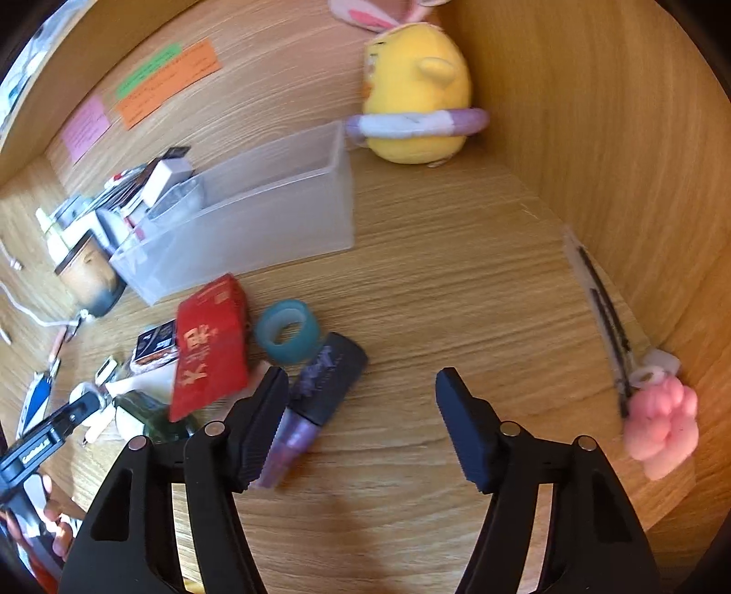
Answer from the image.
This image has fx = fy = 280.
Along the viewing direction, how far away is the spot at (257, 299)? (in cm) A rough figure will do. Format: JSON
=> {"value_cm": 22}
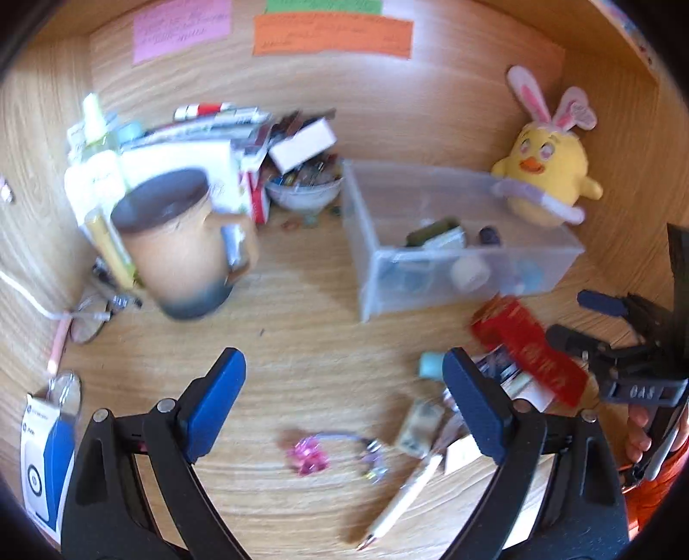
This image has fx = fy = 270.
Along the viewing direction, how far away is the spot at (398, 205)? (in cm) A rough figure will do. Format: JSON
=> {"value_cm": 33}
